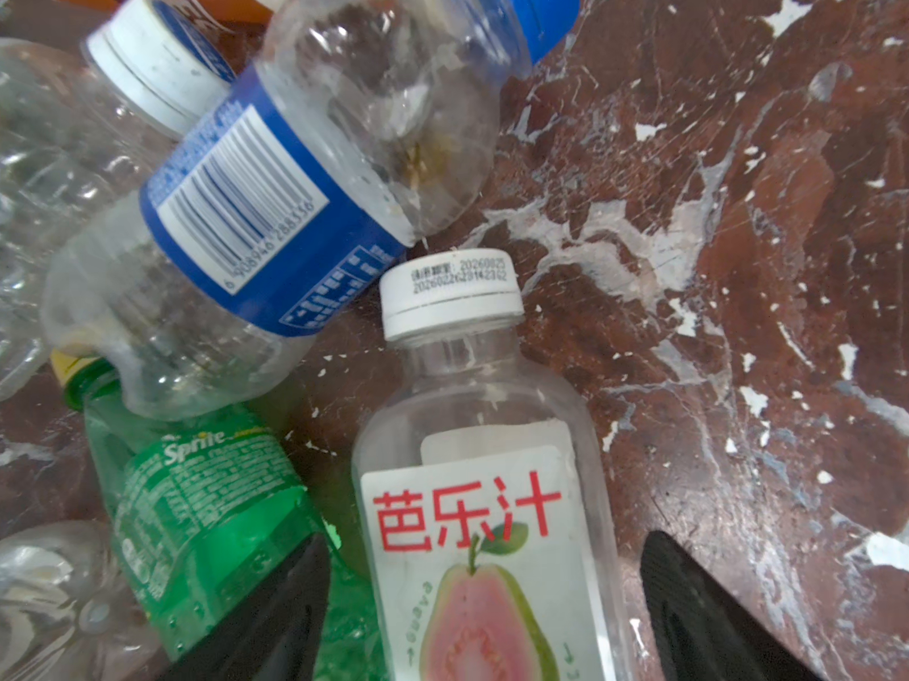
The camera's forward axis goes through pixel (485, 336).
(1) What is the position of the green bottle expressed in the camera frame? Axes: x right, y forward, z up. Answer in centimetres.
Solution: (-7.7, 10.6, -4.4)
